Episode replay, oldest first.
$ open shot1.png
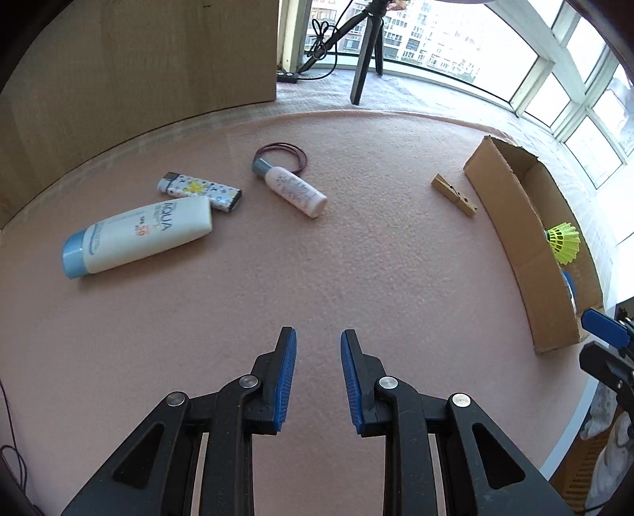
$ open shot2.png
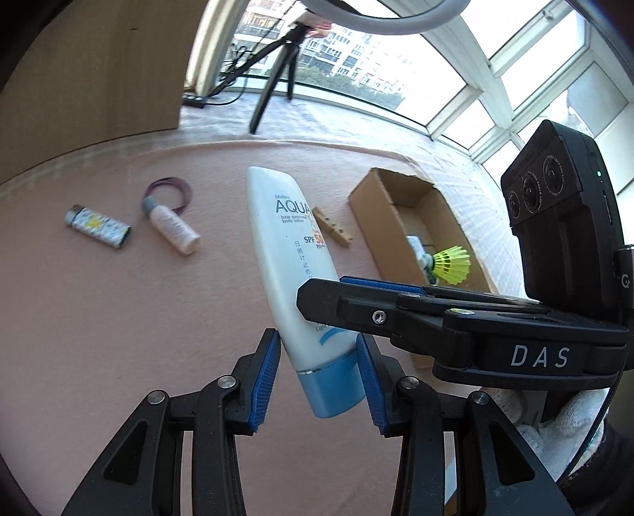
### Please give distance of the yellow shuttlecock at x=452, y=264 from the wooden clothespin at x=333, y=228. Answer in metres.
Around 0.190 m

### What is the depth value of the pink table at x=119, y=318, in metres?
Around 0.134 m

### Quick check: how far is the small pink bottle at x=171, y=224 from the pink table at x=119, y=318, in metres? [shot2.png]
Around 0.089 m

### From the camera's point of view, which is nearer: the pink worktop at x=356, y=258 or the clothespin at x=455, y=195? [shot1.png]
The pink worktop

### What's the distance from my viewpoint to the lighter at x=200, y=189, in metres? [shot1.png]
Around 0.168 m

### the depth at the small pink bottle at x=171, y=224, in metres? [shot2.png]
Around 0.178 m

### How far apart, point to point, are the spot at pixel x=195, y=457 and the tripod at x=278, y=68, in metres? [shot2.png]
Around 0.386 m

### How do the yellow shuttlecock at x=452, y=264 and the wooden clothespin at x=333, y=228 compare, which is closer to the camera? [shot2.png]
The wooden clothespin

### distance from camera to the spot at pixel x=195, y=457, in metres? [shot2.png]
Around 0.041 m

